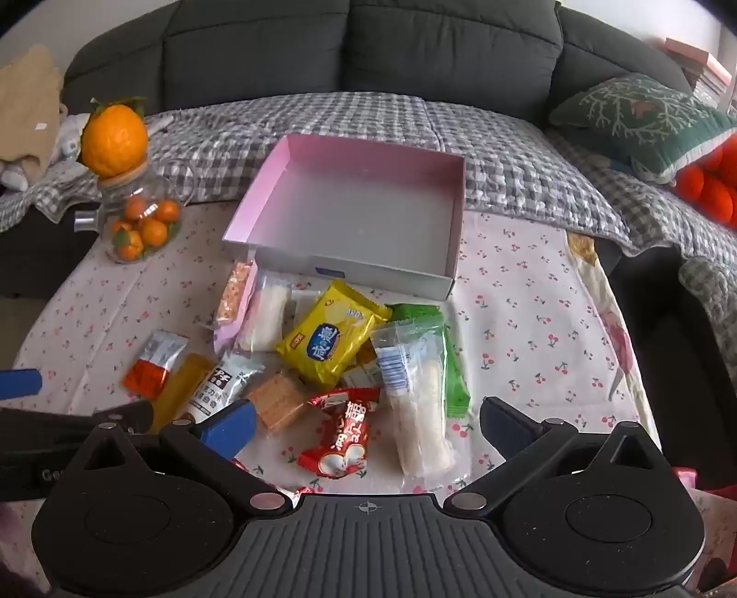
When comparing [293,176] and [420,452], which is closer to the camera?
[420,452]

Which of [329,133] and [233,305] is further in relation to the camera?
[329,133]

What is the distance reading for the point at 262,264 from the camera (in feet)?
1.225

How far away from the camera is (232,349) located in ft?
0.958

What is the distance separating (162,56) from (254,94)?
0.403 m

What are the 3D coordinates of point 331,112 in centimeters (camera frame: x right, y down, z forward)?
(-7.8, -43.0, 62.5)

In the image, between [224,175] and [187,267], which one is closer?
[187,267]

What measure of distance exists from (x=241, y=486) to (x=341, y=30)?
1048 millimetres

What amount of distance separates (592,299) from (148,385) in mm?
516

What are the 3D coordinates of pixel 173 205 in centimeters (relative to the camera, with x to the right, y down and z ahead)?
(-28.2, -16.2, 42.3)

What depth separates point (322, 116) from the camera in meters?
0.596

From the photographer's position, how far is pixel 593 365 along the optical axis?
30.6 cm

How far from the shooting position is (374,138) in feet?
1.618

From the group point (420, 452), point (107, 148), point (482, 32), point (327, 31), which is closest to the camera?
point (420, 452)

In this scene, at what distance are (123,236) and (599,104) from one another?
962 mm

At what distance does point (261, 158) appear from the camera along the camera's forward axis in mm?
460

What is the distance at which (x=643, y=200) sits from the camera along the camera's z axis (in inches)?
18.21

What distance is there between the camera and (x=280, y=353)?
285mm

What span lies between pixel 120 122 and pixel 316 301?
0.347 metres

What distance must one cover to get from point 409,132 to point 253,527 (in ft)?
1.955

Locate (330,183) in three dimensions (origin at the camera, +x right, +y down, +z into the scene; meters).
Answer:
(-0.052, -0.183, 0.444)

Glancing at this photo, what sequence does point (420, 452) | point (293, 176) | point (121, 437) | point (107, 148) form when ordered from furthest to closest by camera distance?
point (293, 176) > point (107, 148) > point (420, 452) > point (121, 437)

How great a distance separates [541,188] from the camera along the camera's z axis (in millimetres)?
454
